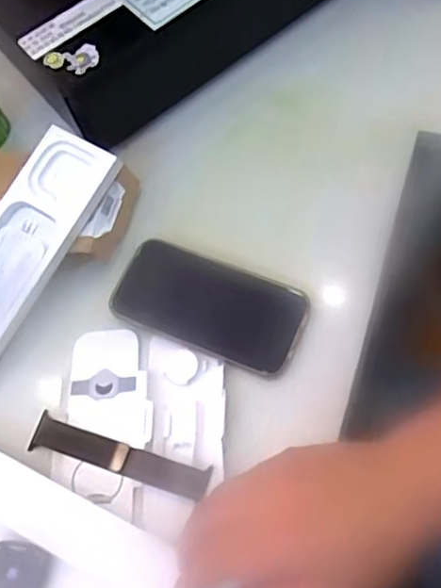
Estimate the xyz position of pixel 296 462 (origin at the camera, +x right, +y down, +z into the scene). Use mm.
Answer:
(42, 93, 344)

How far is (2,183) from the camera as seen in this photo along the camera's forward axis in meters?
0.524

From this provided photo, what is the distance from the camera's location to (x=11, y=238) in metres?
0.481

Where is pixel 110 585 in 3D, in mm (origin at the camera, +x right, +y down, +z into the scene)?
(-67, 179, 388)

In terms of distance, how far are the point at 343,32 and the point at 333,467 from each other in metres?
0.417

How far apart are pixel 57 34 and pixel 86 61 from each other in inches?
1.55

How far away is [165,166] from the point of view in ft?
1.728

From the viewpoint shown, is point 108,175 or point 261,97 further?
point 261,97

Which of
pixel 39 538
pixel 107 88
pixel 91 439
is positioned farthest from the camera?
pixel 107 88

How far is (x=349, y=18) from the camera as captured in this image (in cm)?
56.9

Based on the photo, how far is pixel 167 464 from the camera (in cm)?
42.5

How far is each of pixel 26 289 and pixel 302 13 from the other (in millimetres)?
352

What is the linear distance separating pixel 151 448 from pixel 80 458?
5.4 centimetres

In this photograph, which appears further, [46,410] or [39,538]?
[46,410]

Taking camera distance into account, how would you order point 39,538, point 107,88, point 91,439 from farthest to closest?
1. point 107,88
2. point 91,439
3. point 39,538

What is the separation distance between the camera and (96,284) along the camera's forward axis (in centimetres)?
48.7

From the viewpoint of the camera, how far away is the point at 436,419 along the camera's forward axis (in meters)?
0.343

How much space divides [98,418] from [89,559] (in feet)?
0.310

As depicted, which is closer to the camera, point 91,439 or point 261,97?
point 91,439

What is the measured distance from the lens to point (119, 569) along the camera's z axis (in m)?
0.391

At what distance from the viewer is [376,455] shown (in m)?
0.341

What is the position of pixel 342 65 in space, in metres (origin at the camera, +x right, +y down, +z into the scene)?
(0.116, -0.217, 0.572)

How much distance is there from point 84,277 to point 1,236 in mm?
72
